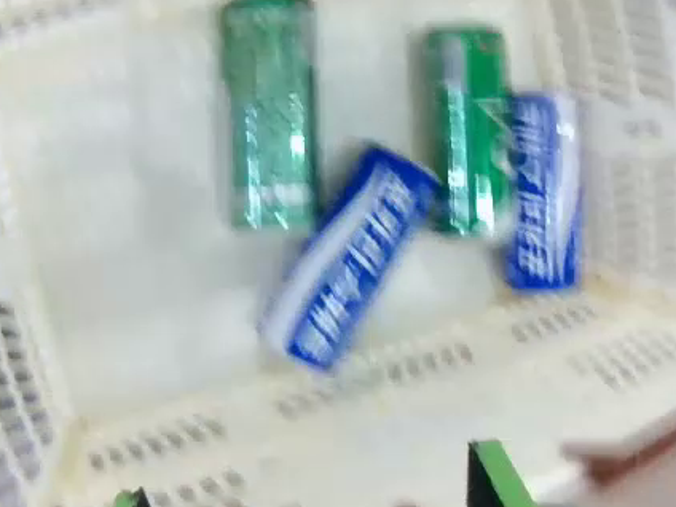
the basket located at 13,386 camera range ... 232 mm
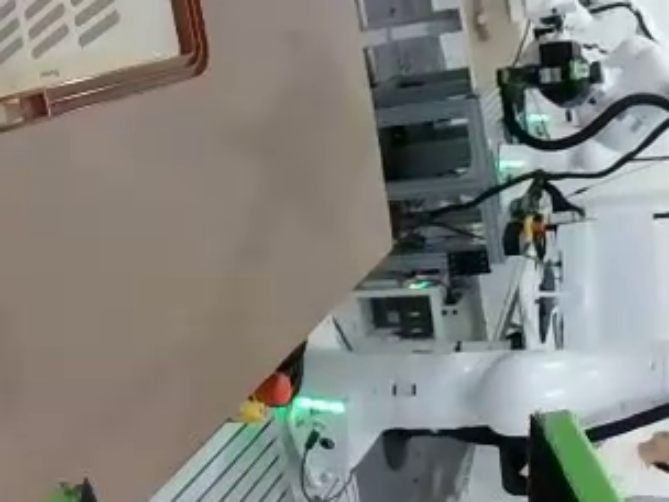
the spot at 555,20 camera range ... 1085 mm
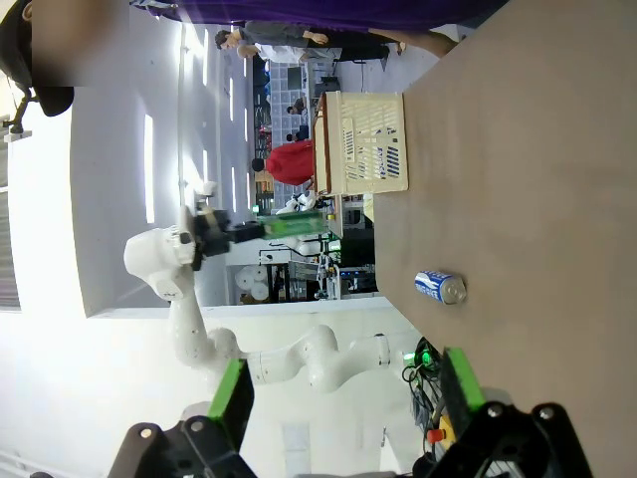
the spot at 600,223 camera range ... 278 mm
